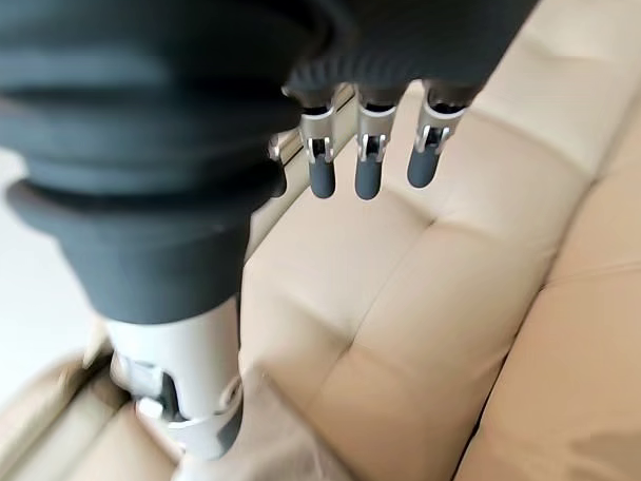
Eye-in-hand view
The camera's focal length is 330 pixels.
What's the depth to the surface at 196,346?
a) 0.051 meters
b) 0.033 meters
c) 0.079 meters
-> c) 0.079 meters
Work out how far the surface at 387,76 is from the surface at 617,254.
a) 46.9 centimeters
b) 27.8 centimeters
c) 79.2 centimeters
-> a) 46.9 centimeters
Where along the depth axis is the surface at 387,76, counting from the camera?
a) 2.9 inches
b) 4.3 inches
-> a) 2.9 inches
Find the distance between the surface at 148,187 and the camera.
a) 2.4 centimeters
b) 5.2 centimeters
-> b) 5.2 centimeters
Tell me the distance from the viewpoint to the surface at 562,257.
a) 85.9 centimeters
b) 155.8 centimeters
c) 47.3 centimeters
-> c) 47.3 centimeters
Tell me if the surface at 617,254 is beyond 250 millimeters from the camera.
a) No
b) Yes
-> b) Yes
